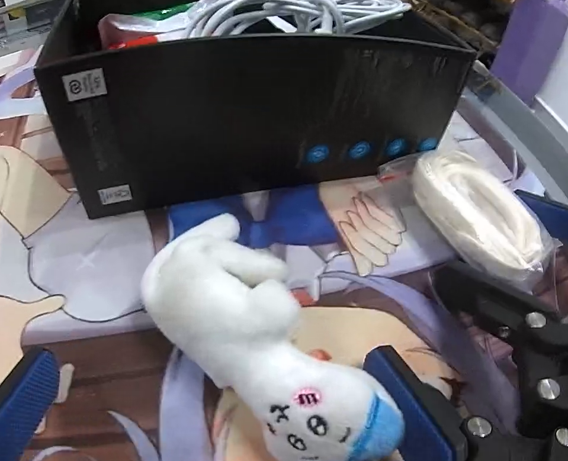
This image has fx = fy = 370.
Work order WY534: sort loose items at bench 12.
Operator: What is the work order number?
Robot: The work order number is WY534.
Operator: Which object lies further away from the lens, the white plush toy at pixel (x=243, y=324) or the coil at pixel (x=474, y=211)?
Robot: That's the coil.
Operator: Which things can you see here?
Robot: A white plush toy, an open black box with white cables in it, a clear bag holding a cream-coloured coil, a printed mat and blue and black gripper fingers.
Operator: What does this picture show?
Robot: A gripper is reaching toward a white plush toy lying on a surface printed with cartoon artwork, with an open black box behind it.
